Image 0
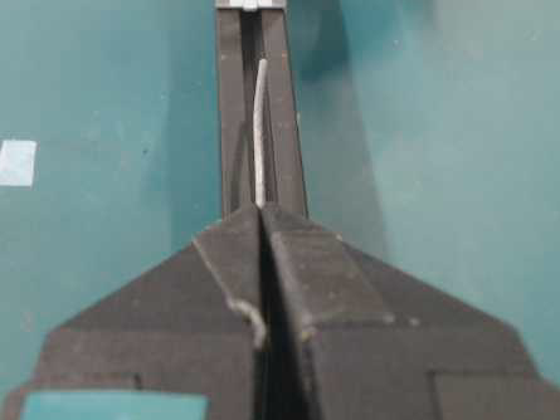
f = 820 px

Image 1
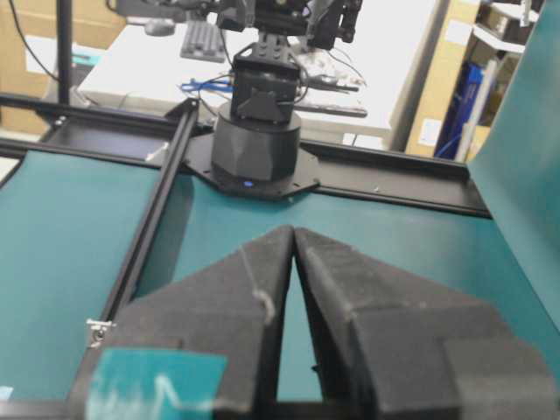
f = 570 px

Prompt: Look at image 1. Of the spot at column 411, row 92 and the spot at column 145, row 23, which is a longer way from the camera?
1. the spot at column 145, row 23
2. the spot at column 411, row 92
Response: 2

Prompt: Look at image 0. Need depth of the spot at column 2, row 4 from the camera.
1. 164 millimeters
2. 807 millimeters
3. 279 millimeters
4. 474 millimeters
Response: 3

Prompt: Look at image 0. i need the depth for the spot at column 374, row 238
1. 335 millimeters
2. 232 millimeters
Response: 2

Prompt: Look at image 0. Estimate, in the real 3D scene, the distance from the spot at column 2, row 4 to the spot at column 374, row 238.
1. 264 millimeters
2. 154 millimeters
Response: 2

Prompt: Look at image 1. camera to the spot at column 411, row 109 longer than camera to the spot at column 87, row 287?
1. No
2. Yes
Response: 2

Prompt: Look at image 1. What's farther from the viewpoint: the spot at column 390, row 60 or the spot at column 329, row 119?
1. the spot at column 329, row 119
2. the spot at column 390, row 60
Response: 2

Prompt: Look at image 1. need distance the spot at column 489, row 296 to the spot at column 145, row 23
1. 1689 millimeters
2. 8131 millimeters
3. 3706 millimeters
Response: 1

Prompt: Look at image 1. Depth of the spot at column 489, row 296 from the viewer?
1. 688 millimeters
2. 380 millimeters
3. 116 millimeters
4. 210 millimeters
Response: 1

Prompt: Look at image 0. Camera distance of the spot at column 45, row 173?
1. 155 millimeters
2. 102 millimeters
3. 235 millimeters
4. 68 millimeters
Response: 3

